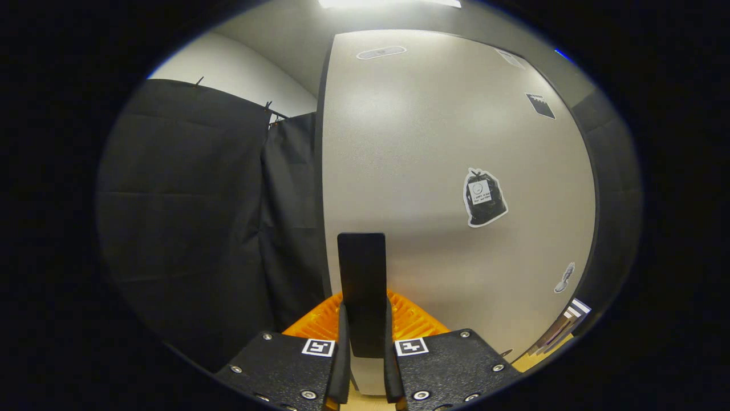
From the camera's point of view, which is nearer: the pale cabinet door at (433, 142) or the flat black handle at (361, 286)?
The flat black handle, it seems.

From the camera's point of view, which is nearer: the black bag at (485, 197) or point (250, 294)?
The black bag at (485, 197), it seems.

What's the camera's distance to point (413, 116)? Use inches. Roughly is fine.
Point (413, 116) sits about 6 inches away.

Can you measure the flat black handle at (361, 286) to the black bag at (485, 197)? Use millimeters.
About 124 millimeters.

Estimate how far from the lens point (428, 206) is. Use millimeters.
142 millimeters from the camera.

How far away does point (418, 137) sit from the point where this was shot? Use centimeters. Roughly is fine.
Point (418, 137) sits about 14 centimeters away.

